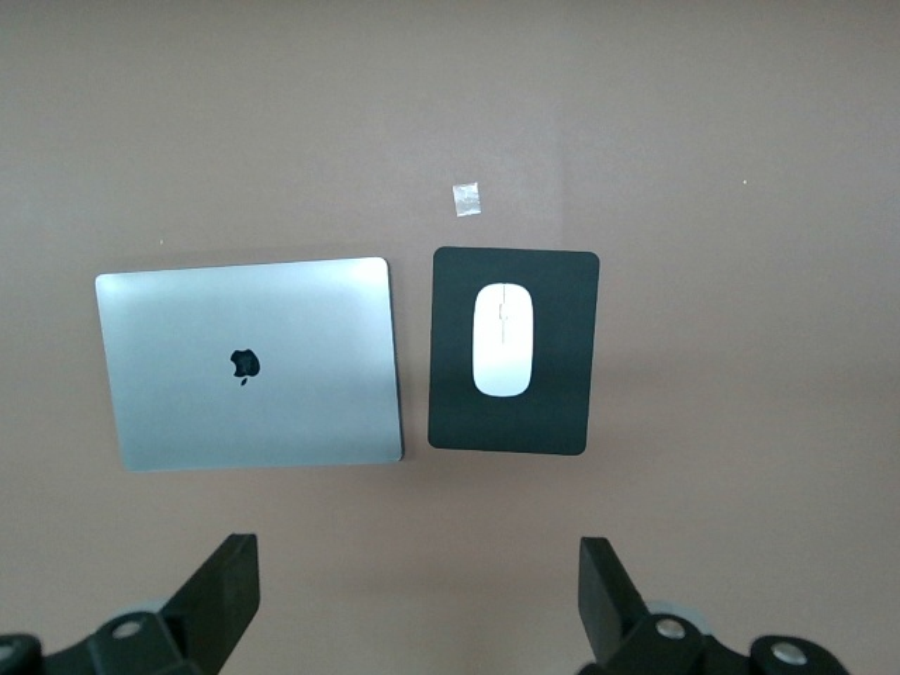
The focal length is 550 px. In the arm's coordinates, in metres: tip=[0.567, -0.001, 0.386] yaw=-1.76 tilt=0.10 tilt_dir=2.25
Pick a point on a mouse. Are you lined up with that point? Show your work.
Mouse: pixel (501, 339)
Spot straight below the gripper: (470, 339)
Error right in the picture ≈ 0.032 m
Error up in the picture ≈ -0.001 m
Picture right, in the arm's axes = (cos(yaw), sin(yaw)) = (cos(-1.76), sin(-1.76)) = (-0.188, -0.982)
Picture up, in the arm's axes = (-sin(yaw), cos(yaw)) = (0.982, -0.188)
Move = error right · picture right + error up · picture up = 0.032 · (-0.188, -0.982) + (-0.001) · (0.982, -0.188) = (-0.007, -0.031) m
Goal = tip + move = (0.567, -0.001) + (-0.007, -0.031) = (0.560, -0.032) m
Length of the move = √((-0.007)² + (-0.031)²) = 0.032 m
Lined up (within 0.02 m)? 0.032 ≥ 0.02, so no
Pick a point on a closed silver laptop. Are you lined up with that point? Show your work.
Closed silver laptop: pixel (251, 362)
Spot straight below the gripper: (470, 339)
Error right in the picture ≈ -0.225 m
Error up in the picture ≈ -0.020 m
Picture right, in the arm's axes = (cos(yaw), sin(yaw)) = (cos(-1.76), sin(-1.76)) = (-0.188, -0.982)
Picture up, in the arm's axes = (-sin(yaw), cos(yaw)) = (0.982, -0.188)
Move = error right · picture right + error up · picture up = -0.225 · (-0.188, -0.982) + (-0.020) · (0.982, -0.188) = (0.023, 0.225) m
Goal = tip + move = (0.567, -0.001) + (0.023, 0.225) = (0.590, 0.224) m
Length of the move = √(0.023² + 0.225²) = 0.226 m
Lined up (within 0.02 m)? 0.226 ≥ 0.02, so no
